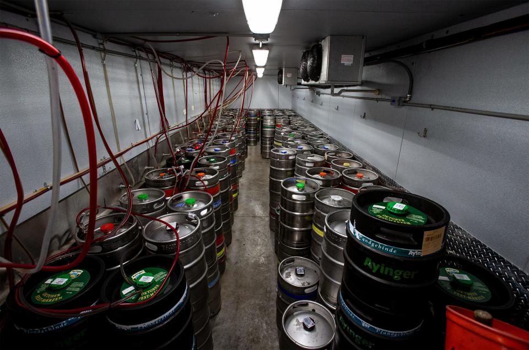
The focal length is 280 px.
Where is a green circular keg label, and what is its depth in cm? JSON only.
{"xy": [60, 287], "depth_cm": 110.7}
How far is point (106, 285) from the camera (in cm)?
113.3
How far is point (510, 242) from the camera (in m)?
1.365
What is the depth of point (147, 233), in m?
1.473
